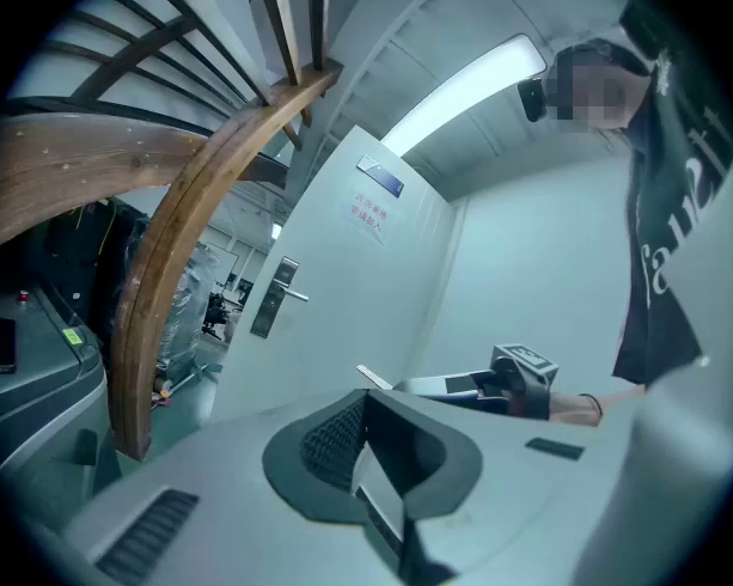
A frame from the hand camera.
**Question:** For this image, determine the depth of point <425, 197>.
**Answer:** 106.2 cm

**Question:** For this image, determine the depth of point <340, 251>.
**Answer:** 82.3 cm

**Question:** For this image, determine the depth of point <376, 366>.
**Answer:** 91.6 cm

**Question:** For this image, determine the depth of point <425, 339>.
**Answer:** 100.8 cm

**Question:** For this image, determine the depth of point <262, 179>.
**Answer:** 131.6 cm

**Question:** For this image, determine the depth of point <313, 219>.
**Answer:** 76.5 cm

